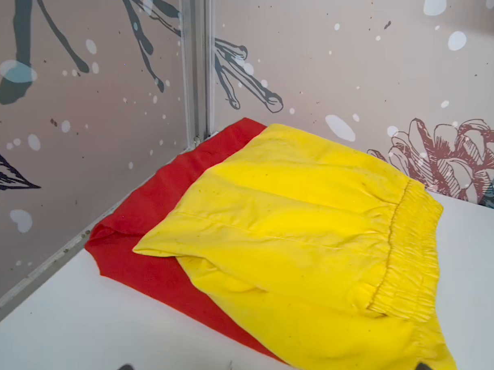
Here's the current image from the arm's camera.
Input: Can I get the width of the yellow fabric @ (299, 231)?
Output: Side to side, the width of the yellow fabric @ (299, 231) is about 28.2 cm.
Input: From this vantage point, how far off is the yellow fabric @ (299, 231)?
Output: The yellow fabric @ (299, 231) sits 25.0 cm from the camera.
